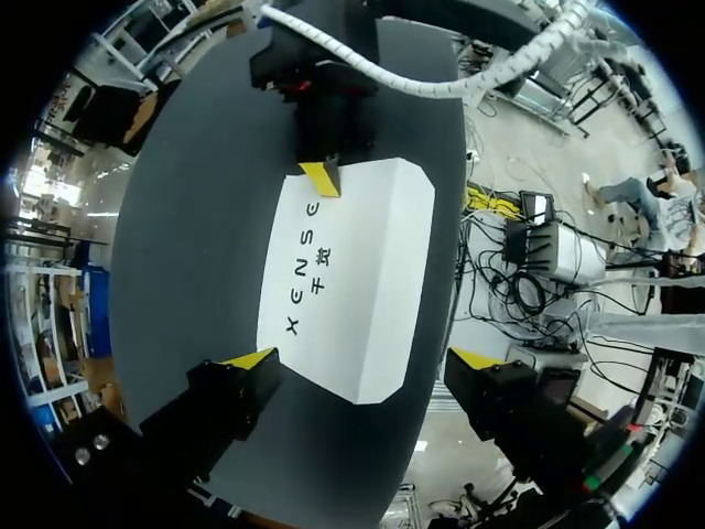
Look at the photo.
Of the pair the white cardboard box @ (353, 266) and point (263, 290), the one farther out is point (263, 290).
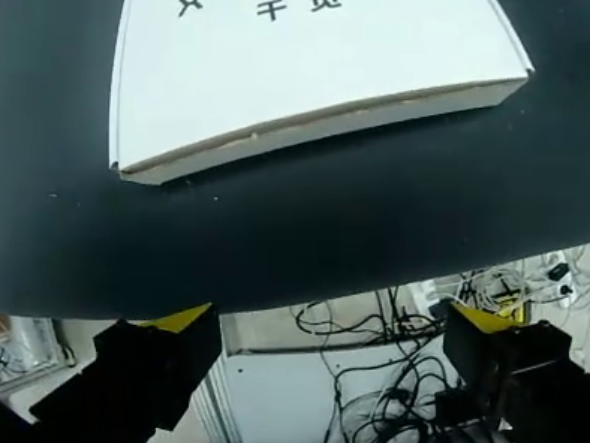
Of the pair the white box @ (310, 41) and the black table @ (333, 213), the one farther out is the black table.
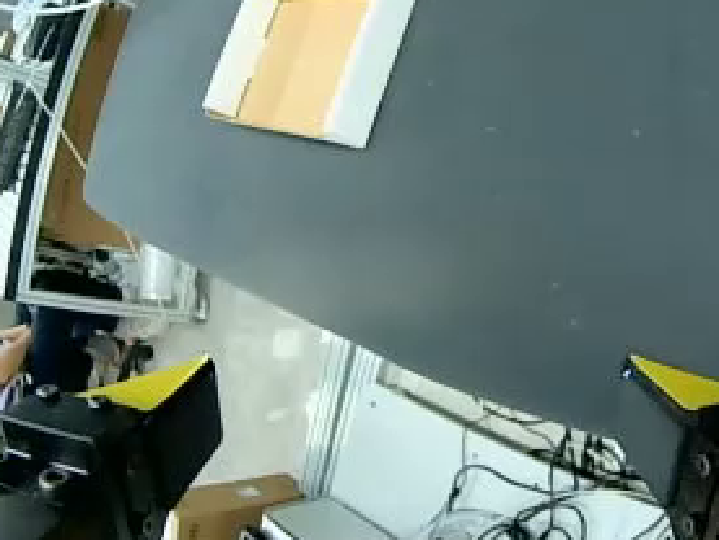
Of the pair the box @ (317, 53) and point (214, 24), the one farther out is point (214, 24).
